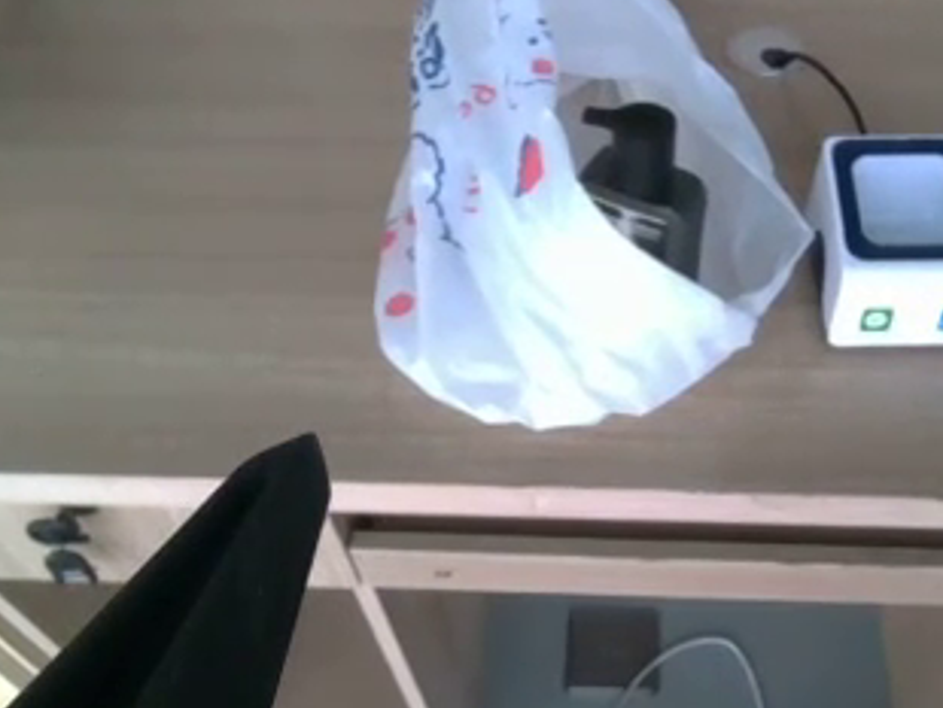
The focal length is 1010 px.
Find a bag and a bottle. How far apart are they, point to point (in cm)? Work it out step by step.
Bag: pixel (546, 329), depth ≈ 48.3 cm
Bottle: pixel (649, 192), depth ≈ 48.8 cm
Difference in the image plane ≈ 8.4 cm
Depth difference = 48.8 - 48.3 = 0.5 cm
Straight-line distance = sqrt(difference in the image plane^2 + depth difference^2) = sqrt(8.4^2 + 0.5^2) = 8.4 cm
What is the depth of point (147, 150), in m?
0.66
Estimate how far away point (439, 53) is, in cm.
53.9
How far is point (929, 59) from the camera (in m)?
0.72
